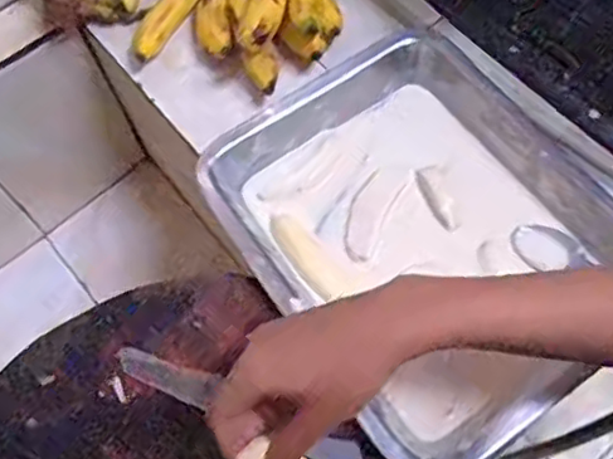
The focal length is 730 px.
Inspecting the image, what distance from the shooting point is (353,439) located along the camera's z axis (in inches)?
19.15

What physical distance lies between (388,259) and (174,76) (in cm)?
26.4

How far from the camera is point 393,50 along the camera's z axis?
59.5 cm

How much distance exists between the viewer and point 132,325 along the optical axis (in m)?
0.532

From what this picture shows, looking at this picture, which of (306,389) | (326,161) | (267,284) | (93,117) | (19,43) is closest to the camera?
(306,389)

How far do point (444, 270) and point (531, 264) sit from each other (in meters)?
0.065

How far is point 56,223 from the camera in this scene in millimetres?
881

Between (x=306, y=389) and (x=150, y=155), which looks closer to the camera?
(x=306, y=389)

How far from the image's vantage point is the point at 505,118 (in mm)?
566

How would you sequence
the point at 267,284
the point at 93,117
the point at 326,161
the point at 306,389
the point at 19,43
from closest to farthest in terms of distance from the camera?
the point at 306,389 < the point at 267,284 < the point at 326,161 < the point at 19,43 < the point at 93,117

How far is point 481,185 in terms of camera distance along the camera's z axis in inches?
22.73

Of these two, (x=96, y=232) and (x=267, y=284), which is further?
(x=96, y=232)

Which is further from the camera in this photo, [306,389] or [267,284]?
[267,284]

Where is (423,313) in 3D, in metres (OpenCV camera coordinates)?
(0.061, 0.044, 0.386)

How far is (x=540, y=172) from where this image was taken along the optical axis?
0.552m

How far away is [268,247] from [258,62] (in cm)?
16.5

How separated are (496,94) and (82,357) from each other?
1.214 feet

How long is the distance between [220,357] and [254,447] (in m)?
0.118

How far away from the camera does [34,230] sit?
873 millimetres

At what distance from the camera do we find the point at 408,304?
0.392 meters

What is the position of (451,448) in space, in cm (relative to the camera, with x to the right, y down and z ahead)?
(9.1, 13.7, 47.2)

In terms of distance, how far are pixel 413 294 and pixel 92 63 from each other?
53.9 cm

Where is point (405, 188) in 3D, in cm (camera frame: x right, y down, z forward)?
(7.8, -3.3, 57.5)
